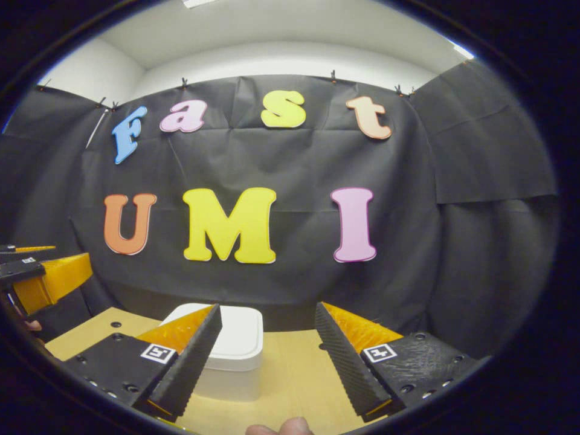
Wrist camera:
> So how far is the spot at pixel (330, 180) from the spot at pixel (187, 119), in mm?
The distance of the spot at pixel (330, 180) from the spot at pixel (187, 119) is about 712 mm.
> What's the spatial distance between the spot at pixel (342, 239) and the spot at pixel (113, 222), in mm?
distance from the spot at pixel (342, 239) to the spot at pixel (113, 222) is roughly 972 mm
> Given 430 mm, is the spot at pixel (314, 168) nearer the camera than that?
No.
